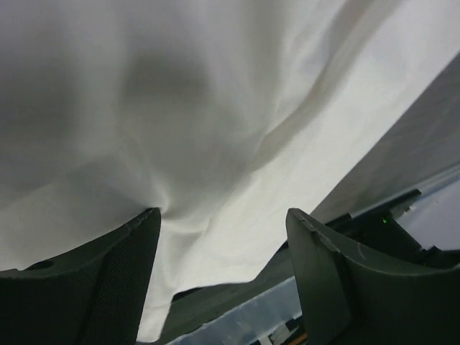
TCP advance needed to reach the cloth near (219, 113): 0.018 meters
